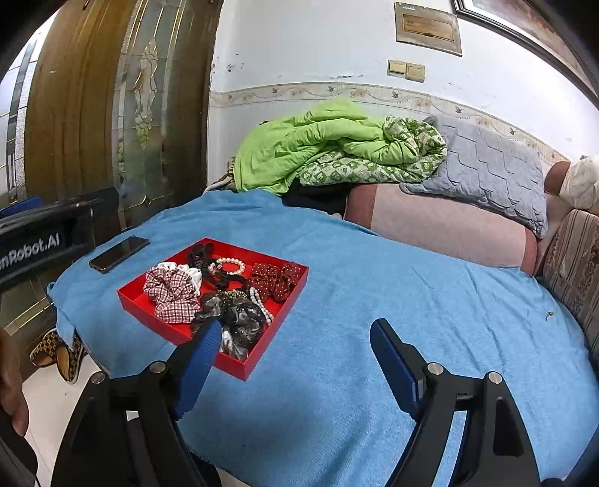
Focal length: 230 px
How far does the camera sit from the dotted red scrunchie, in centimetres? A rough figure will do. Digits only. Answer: 37
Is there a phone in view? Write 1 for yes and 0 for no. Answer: 1
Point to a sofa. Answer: (449, 225)
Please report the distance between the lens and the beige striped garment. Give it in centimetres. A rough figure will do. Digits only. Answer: Beige striped garment not visible
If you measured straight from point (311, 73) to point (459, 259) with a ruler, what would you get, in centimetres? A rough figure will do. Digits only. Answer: 105
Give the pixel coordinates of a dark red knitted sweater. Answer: Not in frame
